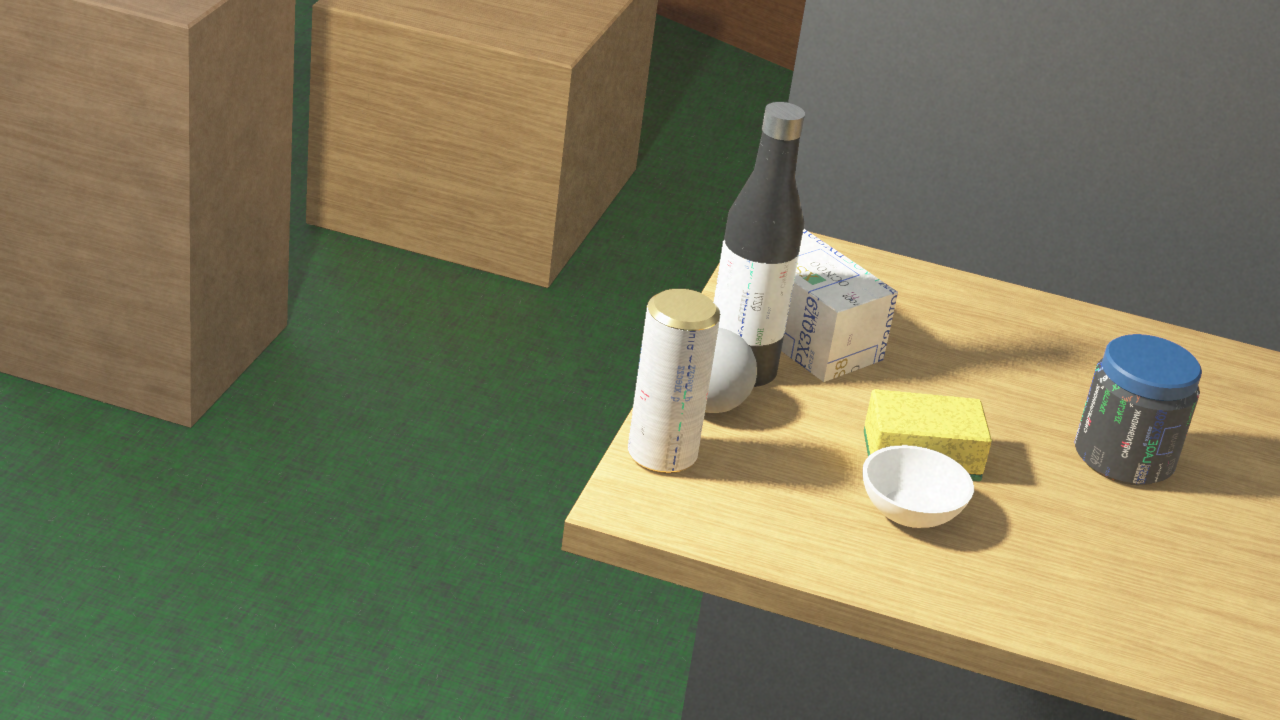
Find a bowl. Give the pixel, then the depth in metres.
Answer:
(916, 485), 1.502 metres

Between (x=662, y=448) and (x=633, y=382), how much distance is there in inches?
72.52

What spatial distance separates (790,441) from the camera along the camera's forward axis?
154.3cm

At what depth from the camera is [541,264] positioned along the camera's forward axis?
3507mm

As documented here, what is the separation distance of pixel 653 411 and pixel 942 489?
0.228 metres

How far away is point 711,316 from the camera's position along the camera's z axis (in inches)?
56.13

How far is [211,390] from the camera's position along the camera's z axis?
309.5 centimetres

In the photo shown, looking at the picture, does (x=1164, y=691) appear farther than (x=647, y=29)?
No

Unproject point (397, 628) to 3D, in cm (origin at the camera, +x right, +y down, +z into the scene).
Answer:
(-33.2, 36.8, 273.3)

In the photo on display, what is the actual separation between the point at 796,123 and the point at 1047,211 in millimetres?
525

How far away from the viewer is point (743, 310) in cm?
156.2

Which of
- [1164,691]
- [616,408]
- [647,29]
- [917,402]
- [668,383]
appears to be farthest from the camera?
[647,29]

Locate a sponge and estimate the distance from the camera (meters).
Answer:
(930, 426), 1.510 meters

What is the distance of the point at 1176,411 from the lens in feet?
4.942

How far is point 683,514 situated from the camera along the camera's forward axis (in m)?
1.449

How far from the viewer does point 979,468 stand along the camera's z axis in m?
1.519

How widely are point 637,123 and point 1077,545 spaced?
8.127ft

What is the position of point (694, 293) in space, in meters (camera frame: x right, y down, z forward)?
(0.040, -0.048, 1.450)

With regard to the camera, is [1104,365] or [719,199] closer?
[1104,365]
